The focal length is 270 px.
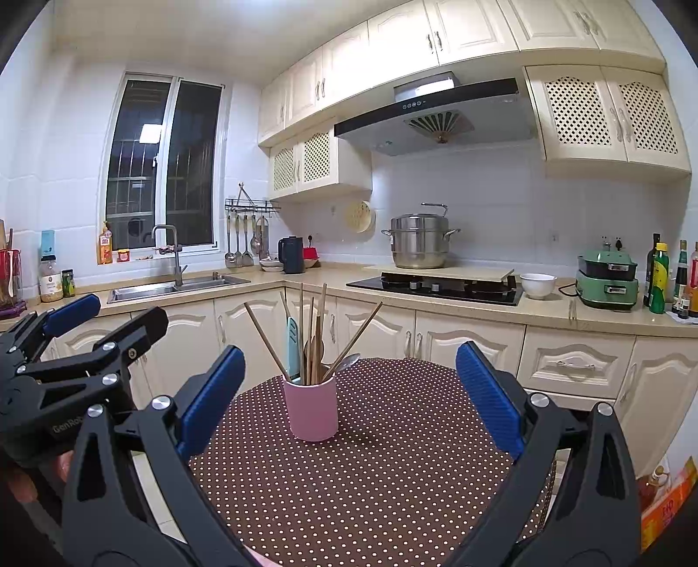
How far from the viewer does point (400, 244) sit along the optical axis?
46.88 inches

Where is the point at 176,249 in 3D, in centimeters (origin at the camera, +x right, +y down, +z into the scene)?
(-100.6, -12.9, 132.3)

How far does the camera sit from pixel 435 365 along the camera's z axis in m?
0.60

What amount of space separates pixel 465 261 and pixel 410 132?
0.72 meters

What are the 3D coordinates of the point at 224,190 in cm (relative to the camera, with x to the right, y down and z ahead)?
(-88.7, -56.7, 168.3)

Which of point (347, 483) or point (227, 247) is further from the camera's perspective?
point (227, 247)

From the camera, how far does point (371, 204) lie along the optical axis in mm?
1707

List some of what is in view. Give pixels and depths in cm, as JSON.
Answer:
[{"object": "chopsticks", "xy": [318, 331], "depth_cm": 41.8}]

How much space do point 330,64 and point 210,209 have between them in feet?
4.10

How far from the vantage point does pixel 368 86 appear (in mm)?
1110

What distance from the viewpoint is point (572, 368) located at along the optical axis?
57.8 cm

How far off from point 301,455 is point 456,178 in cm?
141.3

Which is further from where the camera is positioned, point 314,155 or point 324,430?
point 314,155

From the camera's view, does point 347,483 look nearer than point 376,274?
Yes

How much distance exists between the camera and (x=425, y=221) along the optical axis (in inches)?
44.10

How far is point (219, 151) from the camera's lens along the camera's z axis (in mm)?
1651

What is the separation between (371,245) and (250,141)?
3.979 ft

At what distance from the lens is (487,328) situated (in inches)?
30.17
